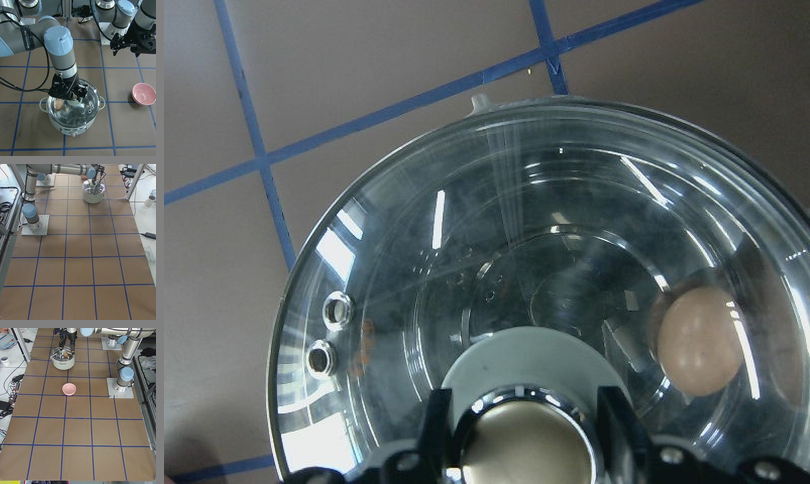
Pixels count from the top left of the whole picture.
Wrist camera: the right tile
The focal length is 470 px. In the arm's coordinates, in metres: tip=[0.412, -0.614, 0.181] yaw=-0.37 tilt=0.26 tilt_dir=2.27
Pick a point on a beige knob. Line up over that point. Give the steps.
Beige knob: at (524, 443)
Where the gripper would land: (525, 413)
Offset right in the image ≈ 0.003 m
Offset up in the image ≈ -0.002 m
Image right, in the arm's axes = (cos(yaw), sin(yaw)) = (cos(-0.37), sin(-0.37)) = (0.932, -0.362)
Image up, in the arm's axes = (-sin(yaw), cos(yaw)) = (0.362, 0.932)
Move = offset right × image right + offset up × image up = 0.003 × (0.932, -0.362) + (-0.002) × (0.362, 0.932) = (0.002, -0.003) m
Goal = tip + move = (0.412, -0.614) + (0.002, -0.003) = (0.414, -0.617) m
Distance to move = √(0.002² + (-0.003)²) = 0.004 m
Lined up already (within 0.02 m)? 0.004 < 0.02, so yes
